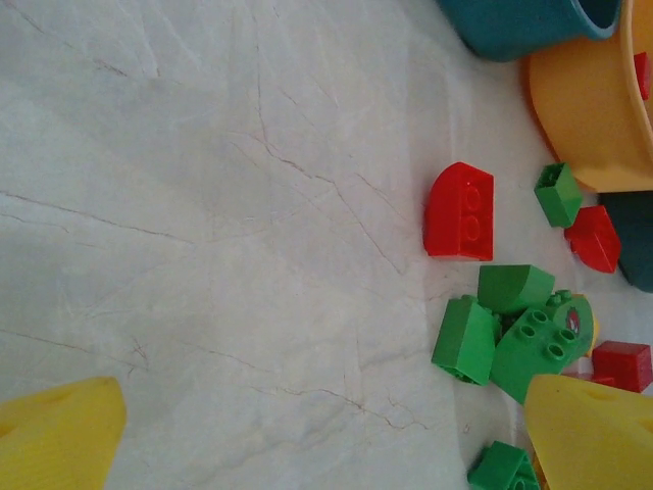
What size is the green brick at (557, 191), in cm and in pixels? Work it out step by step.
Real size ≈ 4.8 cm
Opposite edges: (546, 166), (572, 224)
Apparent size = √((572 − 546)² + (224 − 166)²) = 64 px
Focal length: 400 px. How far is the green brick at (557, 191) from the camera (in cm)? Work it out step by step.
Distance from the camera = focal length × real size ÷ apparent size = 400 × 4.8 ÷ 64 = 30.0 cm
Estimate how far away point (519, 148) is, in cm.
28.9
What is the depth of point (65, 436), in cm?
7.3
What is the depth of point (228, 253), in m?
0.149
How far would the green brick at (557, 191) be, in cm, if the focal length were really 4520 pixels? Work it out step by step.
Distance from the camera = focal length × real size ÷ apparent size = 4520 × 4.8 ÷ 64 = 339.0 cm
